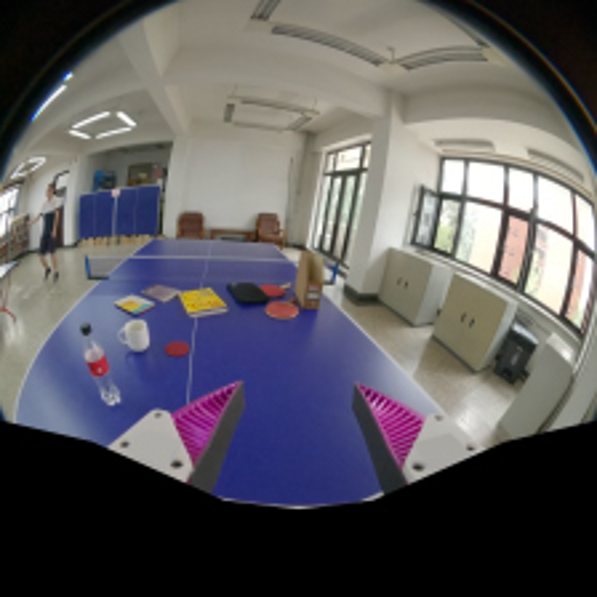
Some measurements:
Point x=201, y=179 is how far from the camera in m? Answer: About 5.40 meters
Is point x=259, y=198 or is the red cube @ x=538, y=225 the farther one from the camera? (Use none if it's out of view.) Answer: none
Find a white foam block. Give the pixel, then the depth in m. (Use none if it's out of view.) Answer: none
Report the depth value at the red disc @ x=281, y=313. Measure in m. (Use none if it's out of view.) Answer: About 1.12 meters
